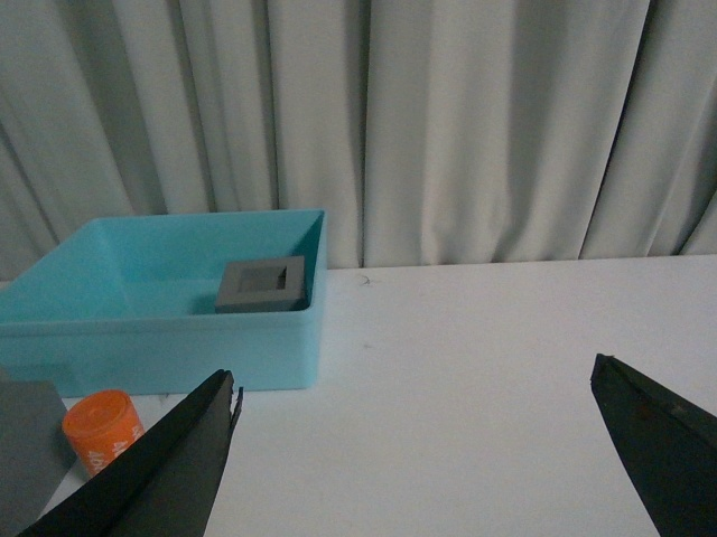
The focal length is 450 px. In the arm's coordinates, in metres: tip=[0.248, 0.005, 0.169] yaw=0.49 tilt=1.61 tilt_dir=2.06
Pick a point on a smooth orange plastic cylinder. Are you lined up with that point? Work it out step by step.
Smooth orange plastic cylinder: at (103, 424)
Where the gripper would land if lowered straight down: below the picture
Offset right in the picture ≈ -0.199 m
Offset up in the picture ≈ 0.152 m
Picture right, in the arm's axes = (cos(yaw), sin(yaw)) = (cos(0.49), sin(0.49)) = (0.882, 0.471)
Picture up, in the arm's axes = (-sin(yaw), cos(yaw)) = (-0.471, 0.882)
Move = offset right × picture right + offset up × picture up = -0.199 × (0.882, 0.471) + 0.152 × (-0.471, 0.882) = (-0.247, 0.040) m
New position = tip + move = (0.248, 0.005) + (-0.247, 0.040) = (0.001, 0.045) m
Length of the move = √((-0.247)² + 0.040²) = 0.250 m
Lined up (within 0.02 m)? 0.250 ≥ 0.02, so no
